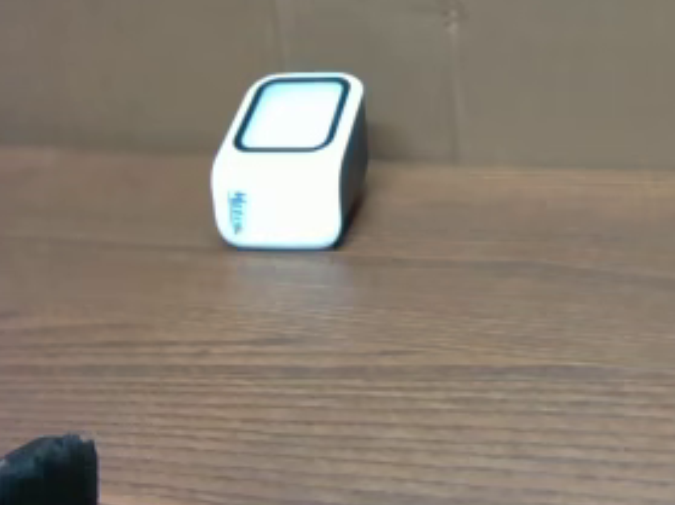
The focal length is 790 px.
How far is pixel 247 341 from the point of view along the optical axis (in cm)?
46.2

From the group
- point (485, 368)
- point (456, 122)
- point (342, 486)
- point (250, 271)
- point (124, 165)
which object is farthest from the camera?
point (124, 165)

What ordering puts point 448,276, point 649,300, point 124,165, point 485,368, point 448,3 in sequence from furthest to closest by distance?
point 124,165, point 448,3, point 448,276, point 649,300, point 485,368

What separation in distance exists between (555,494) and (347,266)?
231 millimetres

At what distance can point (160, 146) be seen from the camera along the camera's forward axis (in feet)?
2.493

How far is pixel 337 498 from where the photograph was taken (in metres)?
0.348

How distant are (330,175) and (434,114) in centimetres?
15.8

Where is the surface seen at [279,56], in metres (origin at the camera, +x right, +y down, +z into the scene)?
(-0.047, -0.165, 0.666)

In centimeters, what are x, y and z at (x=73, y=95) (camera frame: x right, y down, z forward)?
(-24.1, -14.8, 76.9)

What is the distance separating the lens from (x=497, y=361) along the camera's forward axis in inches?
16.21

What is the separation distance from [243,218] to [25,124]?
36.9 cm

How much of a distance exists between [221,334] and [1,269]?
0.656 feet

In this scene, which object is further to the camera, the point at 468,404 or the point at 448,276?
the point at 448,276

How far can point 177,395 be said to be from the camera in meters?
0.428

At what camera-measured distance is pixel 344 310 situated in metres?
0.475

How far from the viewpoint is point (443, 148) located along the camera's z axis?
650mm

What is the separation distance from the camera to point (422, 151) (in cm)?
65.9

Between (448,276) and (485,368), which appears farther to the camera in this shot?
(448,276)

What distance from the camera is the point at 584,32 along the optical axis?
559mm

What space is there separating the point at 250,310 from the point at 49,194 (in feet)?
0.954

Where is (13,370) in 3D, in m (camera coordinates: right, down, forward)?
(-0.175, 0.064, 0.469)

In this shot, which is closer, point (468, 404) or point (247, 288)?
point (468, 404)

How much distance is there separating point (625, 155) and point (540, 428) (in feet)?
1.017
